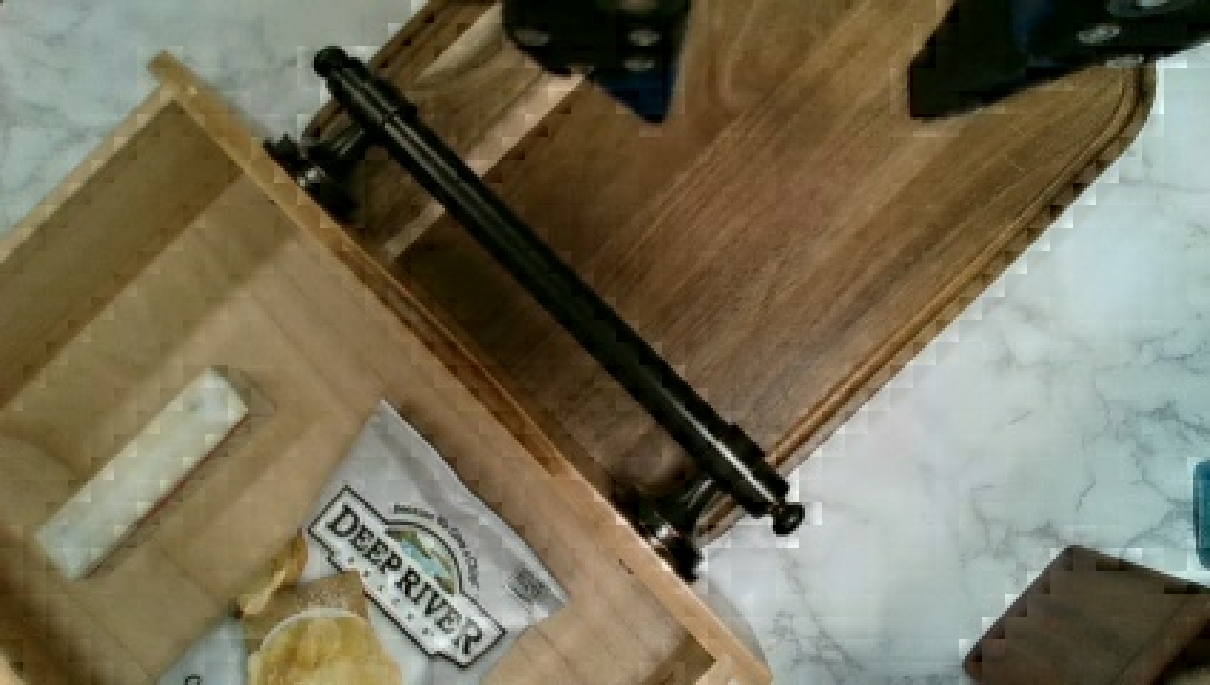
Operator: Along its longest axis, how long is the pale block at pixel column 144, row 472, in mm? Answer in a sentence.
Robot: Physically, the pale block at pixel column 144, row 472 is about 114 mm in length.
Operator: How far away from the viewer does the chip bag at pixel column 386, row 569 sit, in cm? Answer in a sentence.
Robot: The distance from the camera to the chip bag at pixel column 386, row 569 is 40.3 cm.
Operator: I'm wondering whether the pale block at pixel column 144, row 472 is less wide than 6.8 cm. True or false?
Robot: True.
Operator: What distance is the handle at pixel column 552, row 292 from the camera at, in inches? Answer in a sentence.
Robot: The distance between the lens and the handle at pixel column 552, row 292 is 15.3 in.
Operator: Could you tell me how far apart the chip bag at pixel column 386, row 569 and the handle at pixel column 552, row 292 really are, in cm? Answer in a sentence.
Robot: The distance from the chip bag at pixel column 386, row 569 to the handle at pixel column 552, row 292 is 14.8 cm.
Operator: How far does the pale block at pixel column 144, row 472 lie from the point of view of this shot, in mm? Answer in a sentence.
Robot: The estimated depth of the pale block at pixel column 144, row 472 from the camera is 410 mm.
